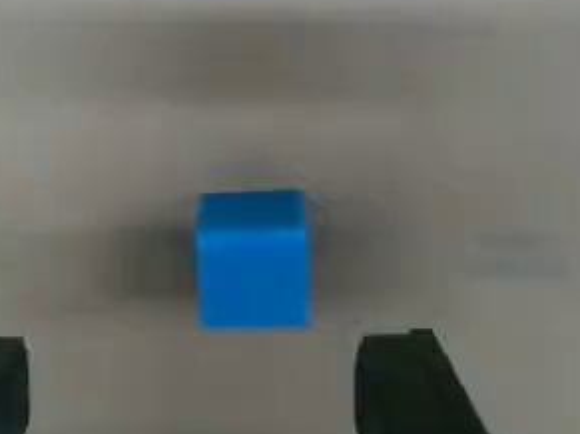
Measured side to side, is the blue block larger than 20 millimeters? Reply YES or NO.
YES
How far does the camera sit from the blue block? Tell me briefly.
The camera sees the blue block at a depth of 238 millimeters.
